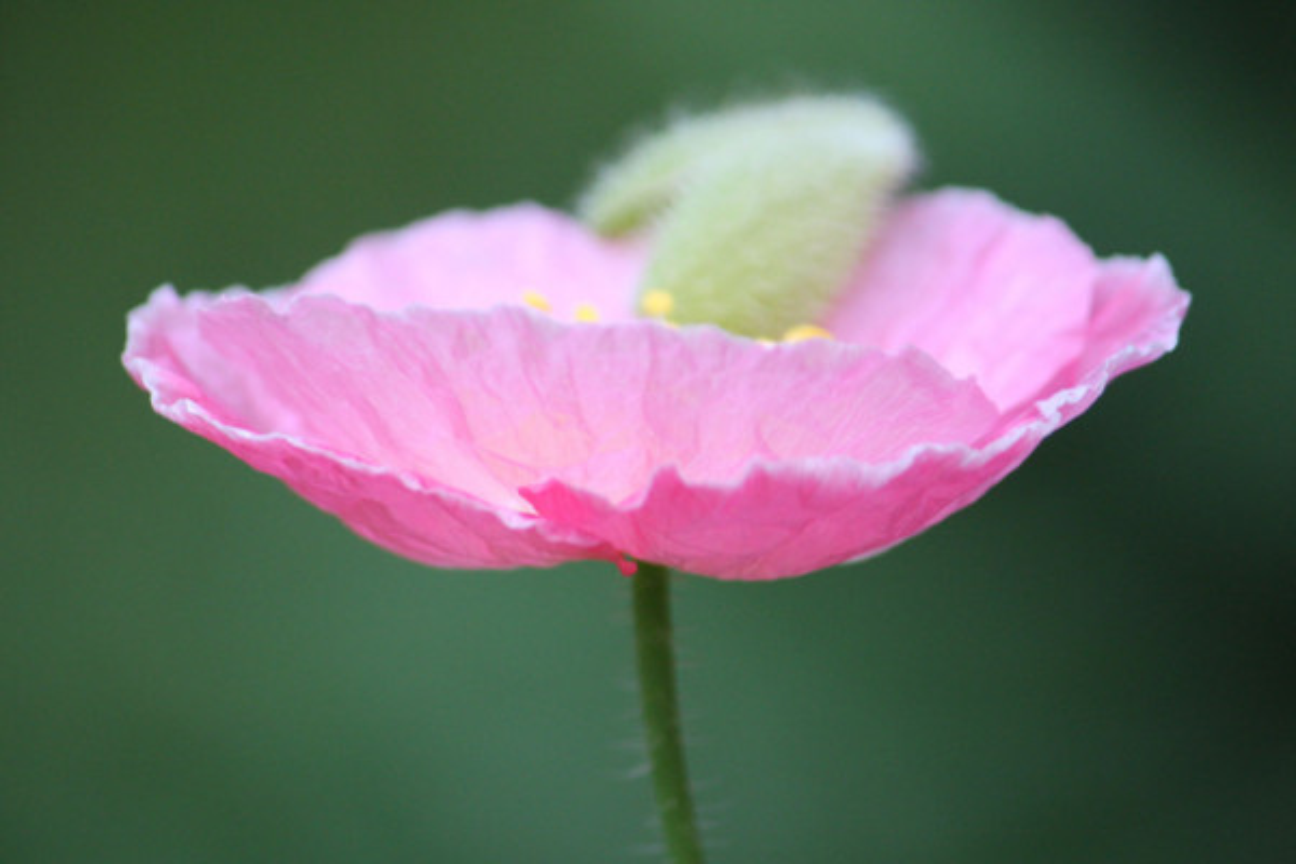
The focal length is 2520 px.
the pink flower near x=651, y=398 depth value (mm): 148
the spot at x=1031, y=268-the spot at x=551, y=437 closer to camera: spot at x=551, y=437
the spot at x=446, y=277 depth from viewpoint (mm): 208
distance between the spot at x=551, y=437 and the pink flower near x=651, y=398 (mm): 8
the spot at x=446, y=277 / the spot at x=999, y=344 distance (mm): 49
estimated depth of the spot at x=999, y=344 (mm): 183
